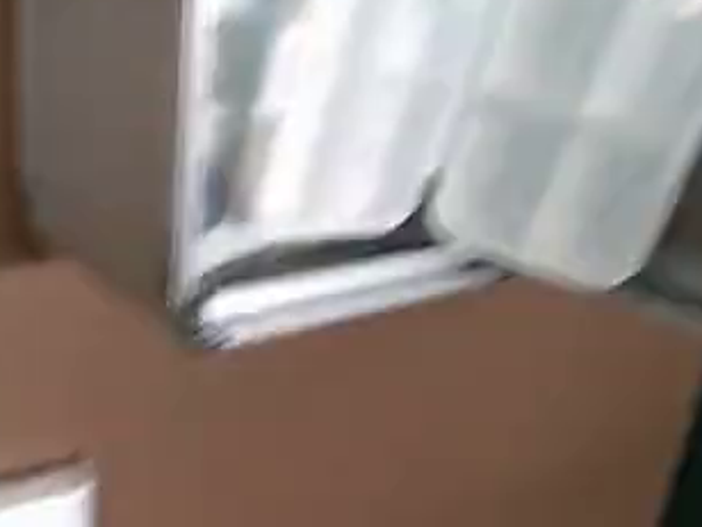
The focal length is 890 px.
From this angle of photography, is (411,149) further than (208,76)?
Yes

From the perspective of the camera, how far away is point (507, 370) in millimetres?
582

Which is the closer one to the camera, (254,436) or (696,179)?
(696,179)

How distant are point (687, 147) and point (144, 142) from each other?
17.9cm

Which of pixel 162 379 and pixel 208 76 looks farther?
pixel 162 379

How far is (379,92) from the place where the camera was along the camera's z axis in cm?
30.5

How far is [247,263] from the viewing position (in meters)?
0.281

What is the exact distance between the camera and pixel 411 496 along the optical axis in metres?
0.560

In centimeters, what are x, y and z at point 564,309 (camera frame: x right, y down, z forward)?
(13.6, 3.1, 60.1)

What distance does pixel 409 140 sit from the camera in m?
0.323

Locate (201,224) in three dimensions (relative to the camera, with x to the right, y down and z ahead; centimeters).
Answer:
(-4.3, -1.1, 24.8)

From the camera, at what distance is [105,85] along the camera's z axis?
0.861ft

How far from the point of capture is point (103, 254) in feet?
0.914

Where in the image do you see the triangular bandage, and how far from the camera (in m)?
(352, 49), 0.290 m

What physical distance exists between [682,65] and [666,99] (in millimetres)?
11

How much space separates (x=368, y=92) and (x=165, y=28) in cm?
8.8

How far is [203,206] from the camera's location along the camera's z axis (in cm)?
24.9

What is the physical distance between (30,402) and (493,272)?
0.191 metres
